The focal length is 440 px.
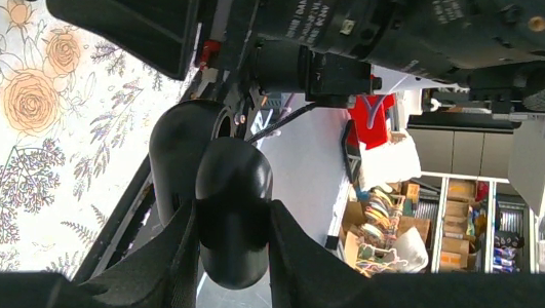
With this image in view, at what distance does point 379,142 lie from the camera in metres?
1.01

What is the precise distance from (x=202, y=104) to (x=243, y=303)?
1.532ft

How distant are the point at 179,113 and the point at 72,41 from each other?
19.3 centimetres

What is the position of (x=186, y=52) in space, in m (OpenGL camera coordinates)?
(-0.041, 0.048, -0.208)

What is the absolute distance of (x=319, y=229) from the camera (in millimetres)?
841

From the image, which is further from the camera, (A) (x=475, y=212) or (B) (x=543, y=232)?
(A) (x=475, y=212)

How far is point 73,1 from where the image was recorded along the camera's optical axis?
205 millimetres

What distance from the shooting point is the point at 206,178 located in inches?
4.96

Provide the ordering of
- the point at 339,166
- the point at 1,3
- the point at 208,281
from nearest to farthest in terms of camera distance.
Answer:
the point at 1,3 → the point at 208,281 → the point at 339,166

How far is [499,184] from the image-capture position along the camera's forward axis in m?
4.11

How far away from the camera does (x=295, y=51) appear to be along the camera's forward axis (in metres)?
0.49

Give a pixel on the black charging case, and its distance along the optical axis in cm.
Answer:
(230, 206), 12.7 cm

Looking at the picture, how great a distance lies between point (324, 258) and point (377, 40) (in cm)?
13.3

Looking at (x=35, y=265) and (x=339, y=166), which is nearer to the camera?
(x=35, y=265)

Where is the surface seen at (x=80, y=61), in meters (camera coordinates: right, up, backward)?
(-0.133, 0.064, -0.295)

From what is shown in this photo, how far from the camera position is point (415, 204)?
411.7 centimetres

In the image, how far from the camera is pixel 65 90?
285mm

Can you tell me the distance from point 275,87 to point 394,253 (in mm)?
3047
